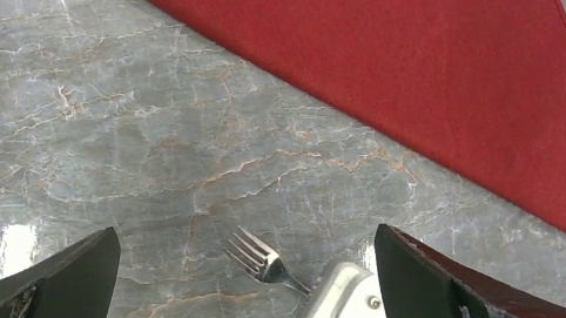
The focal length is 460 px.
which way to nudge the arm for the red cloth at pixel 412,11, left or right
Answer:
Right.
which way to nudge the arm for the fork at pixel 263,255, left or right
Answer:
Right.
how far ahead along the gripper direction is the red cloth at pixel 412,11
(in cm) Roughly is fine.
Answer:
31 cm.
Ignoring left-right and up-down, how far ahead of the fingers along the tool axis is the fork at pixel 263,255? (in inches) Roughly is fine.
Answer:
4 in.
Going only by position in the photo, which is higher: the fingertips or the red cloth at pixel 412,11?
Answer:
The red cloth at pixel 412,11.
